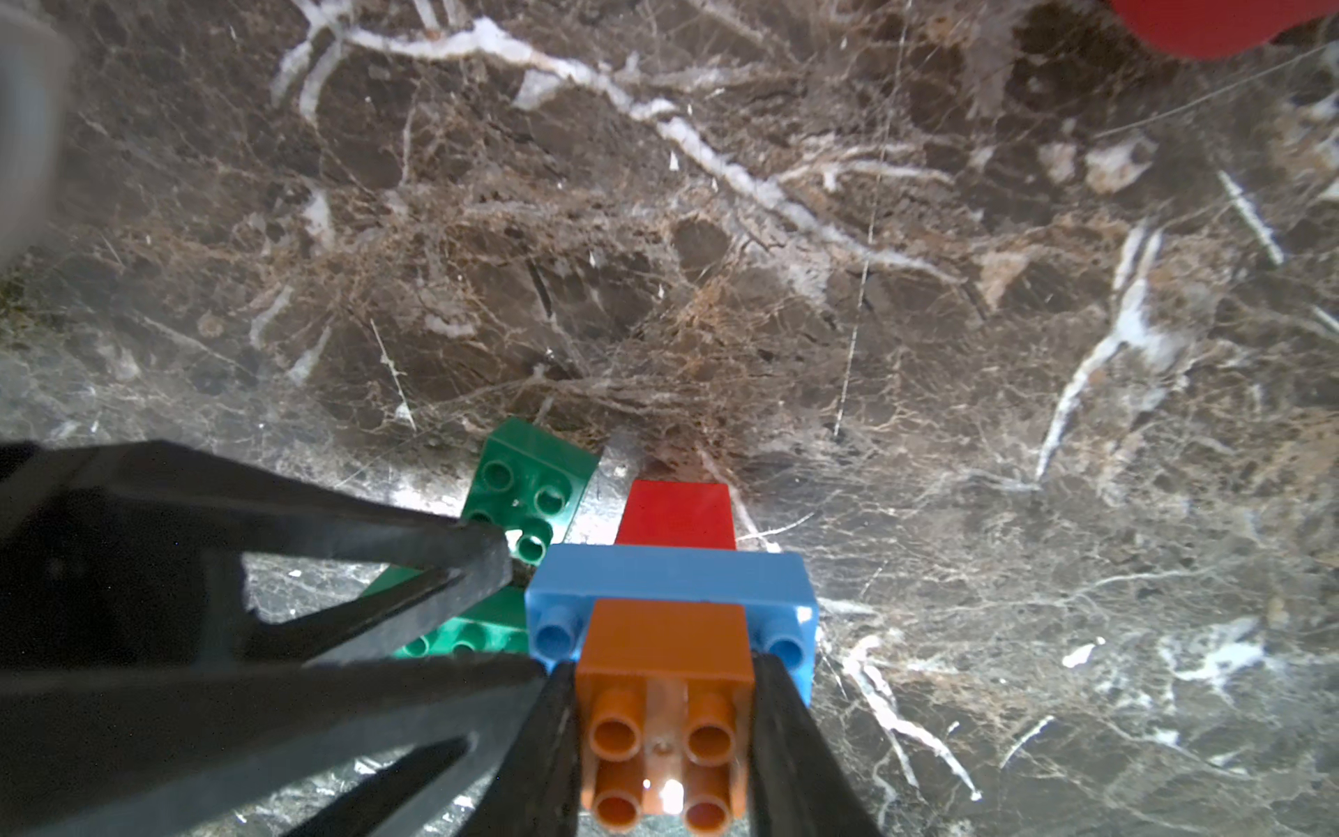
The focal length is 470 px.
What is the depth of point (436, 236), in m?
0.140
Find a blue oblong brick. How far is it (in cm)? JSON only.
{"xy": [670, 572], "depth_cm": 10.9}
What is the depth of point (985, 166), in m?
0.127
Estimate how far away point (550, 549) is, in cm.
11.6
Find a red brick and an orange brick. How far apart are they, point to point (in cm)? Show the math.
Red brick: at (677, 515), depth ≈ 13.9 cm
Orange brick: at (663, 637), depth ≈ 9.0 cm
Offset in the image plane ≈ 1.3 cm
Depth offset = 13.9 - 9.0 = 4.9 cm
Straight-line distance = √(offset in the image plane² + depth offset²) = √(1.3² + 4.9²) = 5.1 cm
